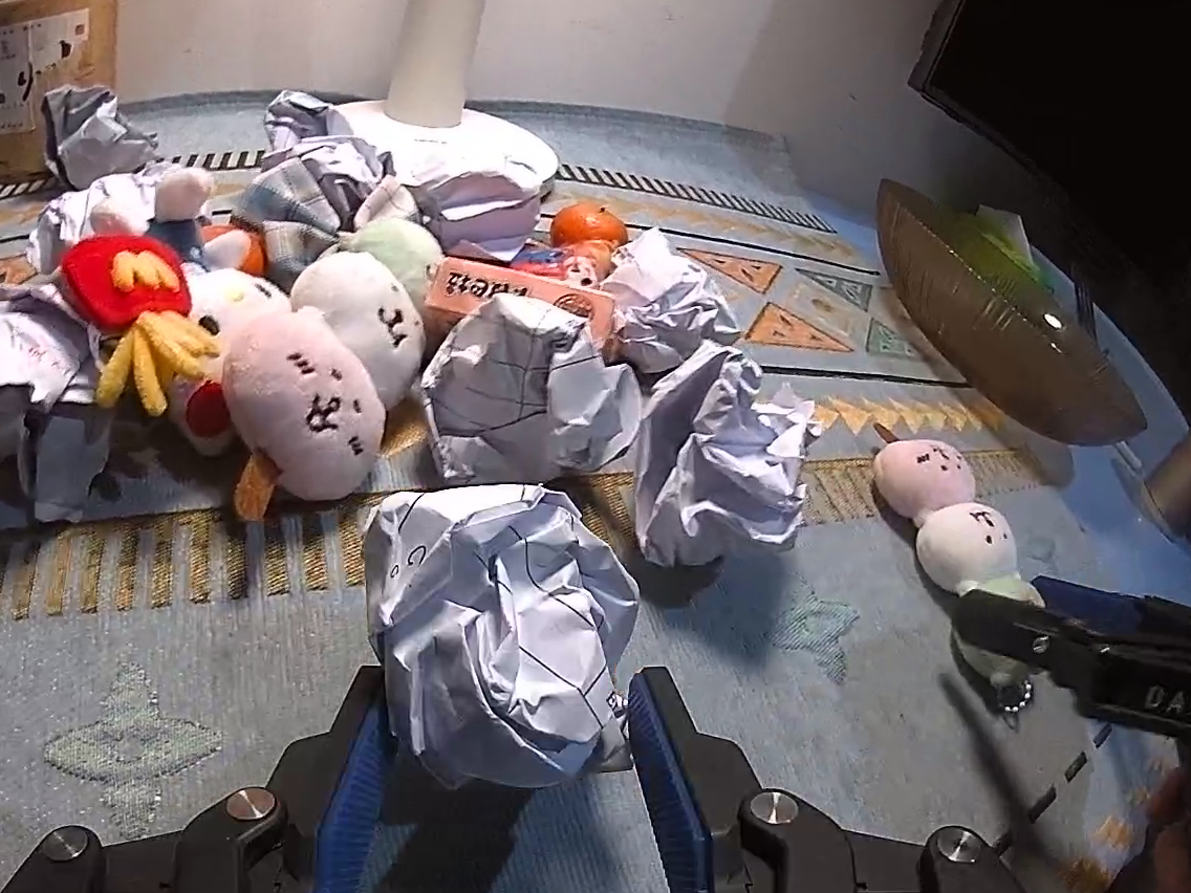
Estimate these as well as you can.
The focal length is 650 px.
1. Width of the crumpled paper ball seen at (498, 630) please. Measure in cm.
It measures about 4.9cm.
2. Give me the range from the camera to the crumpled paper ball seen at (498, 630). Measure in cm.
10.5cm or so.
